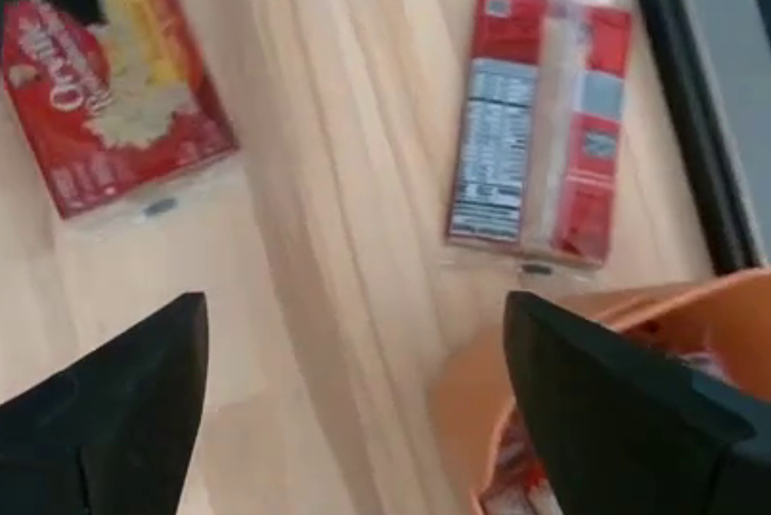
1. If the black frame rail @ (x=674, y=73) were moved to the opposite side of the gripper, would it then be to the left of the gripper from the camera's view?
yes
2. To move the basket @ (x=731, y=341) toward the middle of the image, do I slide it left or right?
left
